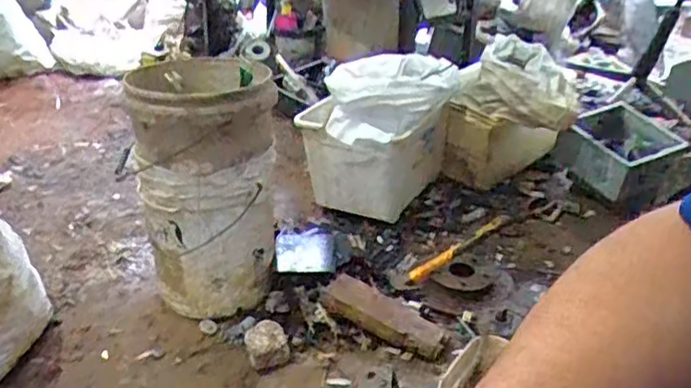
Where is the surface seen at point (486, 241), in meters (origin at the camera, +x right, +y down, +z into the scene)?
(0.342, 0.116, 1.550)

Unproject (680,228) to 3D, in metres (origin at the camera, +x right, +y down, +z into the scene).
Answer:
(0.185, 0.019, 0.352)

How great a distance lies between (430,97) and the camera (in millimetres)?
1533

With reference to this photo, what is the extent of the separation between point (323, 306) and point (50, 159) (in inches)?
43.88

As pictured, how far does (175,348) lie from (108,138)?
106.6 centimetres

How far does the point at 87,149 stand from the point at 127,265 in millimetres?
664

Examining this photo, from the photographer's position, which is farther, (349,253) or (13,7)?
(13,7)

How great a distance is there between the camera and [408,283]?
4.713 feet

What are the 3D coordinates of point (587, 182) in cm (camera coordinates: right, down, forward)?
(68.8, -3.3, 181.9)

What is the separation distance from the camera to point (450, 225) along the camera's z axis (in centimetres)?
175.4

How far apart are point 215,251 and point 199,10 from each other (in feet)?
5.088

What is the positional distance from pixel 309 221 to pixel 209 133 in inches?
20.18

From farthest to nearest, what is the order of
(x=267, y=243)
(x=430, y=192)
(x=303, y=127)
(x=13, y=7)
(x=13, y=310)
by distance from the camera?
(x=13, y=7) > (x=430, y=192) > (x=303, y=127) > (x=267, y=243) > (x=13, y=310)

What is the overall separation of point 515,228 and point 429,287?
0.392 m

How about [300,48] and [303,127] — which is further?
[300,48]

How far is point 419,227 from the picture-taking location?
1719 millimetres

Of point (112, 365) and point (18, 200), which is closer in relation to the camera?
point (112, 365)

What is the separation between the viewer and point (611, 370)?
12.35 inches

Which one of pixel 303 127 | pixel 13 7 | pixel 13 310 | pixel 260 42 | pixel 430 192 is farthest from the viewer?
pixel 13 7

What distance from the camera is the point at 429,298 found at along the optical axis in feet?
4.599

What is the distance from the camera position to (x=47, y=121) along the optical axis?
2.188 m

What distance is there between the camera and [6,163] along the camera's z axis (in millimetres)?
1918

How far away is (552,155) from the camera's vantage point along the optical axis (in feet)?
6.449
